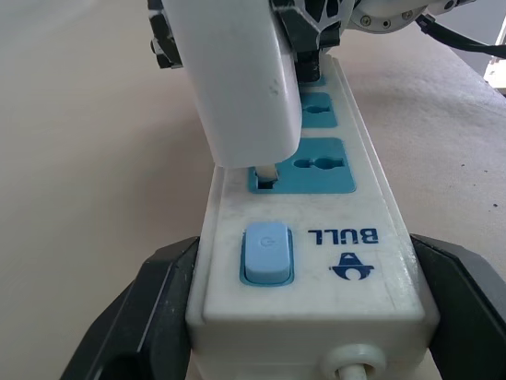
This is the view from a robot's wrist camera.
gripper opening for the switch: 1.2 centimeters
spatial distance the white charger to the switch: 4.0 centimeters
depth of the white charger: 8.3 centimeters
